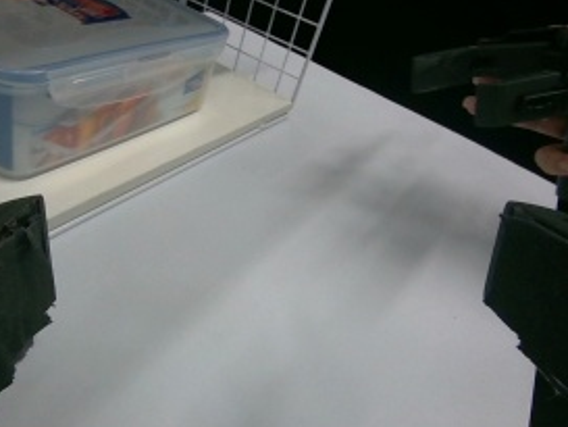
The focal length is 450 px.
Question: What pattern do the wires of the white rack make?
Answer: The wires cross to form a grid.

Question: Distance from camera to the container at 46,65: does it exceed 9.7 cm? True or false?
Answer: True

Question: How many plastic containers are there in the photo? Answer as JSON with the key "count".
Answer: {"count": 1}

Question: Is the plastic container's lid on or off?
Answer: The lid is on the container.

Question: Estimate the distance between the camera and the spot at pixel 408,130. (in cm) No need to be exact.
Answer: 52 cm

